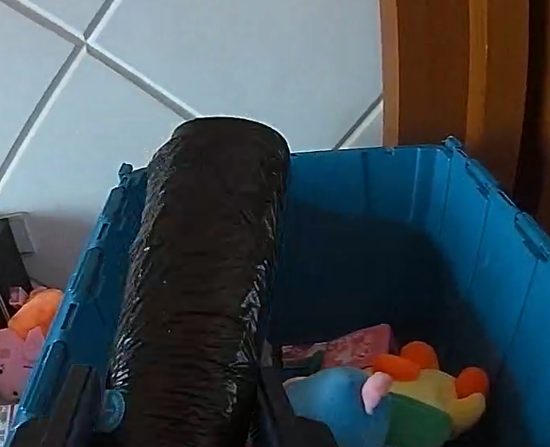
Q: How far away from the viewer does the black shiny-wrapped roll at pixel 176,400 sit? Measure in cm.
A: 9.9 cm.
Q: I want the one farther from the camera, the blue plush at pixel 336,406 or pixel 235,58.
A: Pixel 235,58.
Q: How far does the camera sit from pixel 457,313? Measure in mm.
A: 530 mm.
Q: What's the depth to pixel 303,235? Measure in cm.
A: 61.5 cm.
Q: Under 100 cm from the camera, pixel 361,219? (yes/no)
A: Yes.
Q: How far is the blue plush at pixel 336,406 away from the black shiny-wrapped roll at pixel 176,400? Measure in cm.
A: 24.3 cm.
